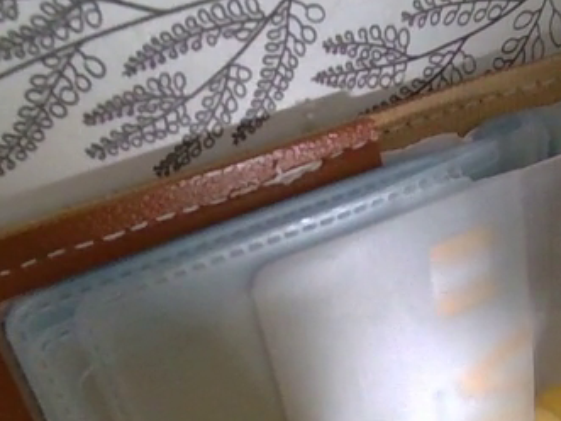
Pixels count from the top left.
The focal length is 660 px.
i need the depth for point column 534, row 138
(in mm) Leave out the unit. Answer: 86
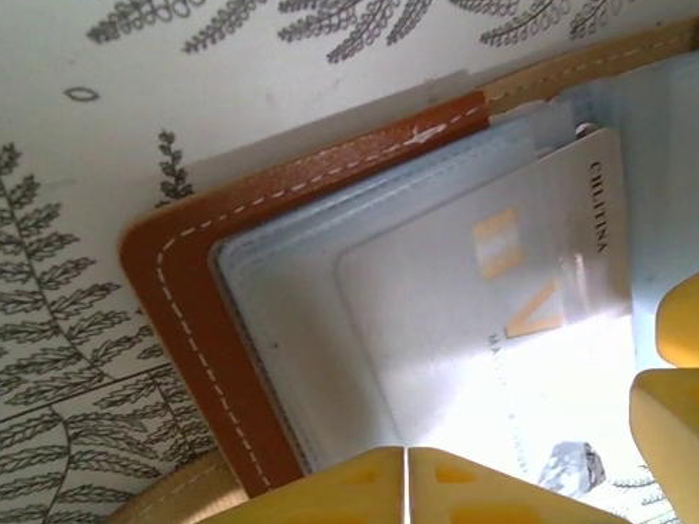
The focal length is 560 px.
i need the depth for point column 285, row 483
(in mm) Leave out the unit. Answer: 94
